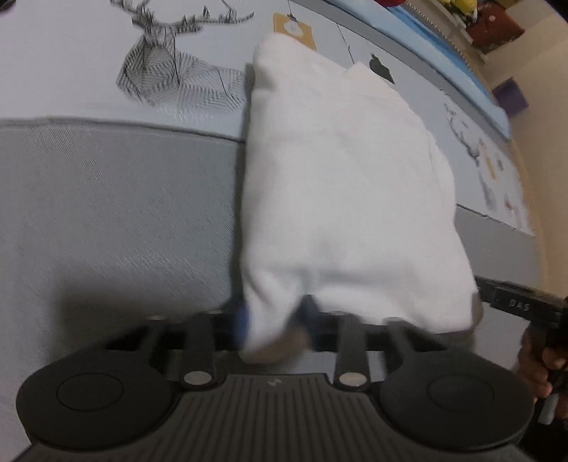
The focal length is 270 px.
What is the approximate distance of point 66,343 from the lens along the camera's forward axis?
0.11 metres

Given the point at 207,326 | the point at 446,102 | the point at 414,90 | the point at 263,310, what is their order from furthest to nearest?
the point at 446,102 > the point at 414,90 > the point at 263,310 > the point at 207,326

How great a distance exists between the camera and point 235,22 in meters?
0.23

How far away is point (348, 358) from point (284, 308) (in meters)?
0.08

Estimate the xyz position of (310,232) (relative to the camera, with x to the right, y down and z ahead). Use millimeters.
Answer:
(19, -2, 150)

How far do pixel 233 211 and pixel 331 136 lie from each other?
0.284ft

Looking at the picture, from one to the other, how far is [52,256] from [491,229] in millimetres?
659

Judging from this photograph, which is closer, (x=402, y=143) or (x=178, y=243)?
(x=178, y=243)

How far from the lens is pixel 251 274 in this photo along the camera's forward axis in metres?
0.14

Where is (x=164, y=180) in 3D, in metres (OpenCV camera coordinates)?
(-0.076, -0.038, 0.164)

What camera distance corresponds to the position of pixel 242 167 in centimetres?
19.3

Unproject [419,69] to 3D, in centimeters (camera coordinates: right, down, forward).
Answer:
(33.2, -39.0, 45.6)

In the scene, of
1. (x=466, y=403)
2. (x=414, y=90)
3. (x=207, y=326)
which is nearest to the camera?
(x=466, y=403)

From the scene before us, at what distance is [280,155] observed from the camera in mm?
154

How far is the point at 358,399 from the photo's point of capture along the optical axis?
52 millimetres

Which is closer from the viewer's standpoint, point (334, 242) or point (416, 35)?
point (334, 242)

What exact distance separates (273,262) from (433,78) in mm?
668

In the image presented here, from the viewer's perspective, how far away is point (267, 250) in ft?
0.47

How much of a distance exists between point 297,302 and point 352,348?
72mm

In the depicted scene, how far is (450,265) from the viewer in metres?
0.19

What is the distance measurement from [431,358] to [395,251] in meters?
0.12

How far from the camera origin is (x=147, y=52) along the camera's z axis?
17.8 centimetres

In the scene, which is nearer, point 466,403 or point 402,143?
point 466,403
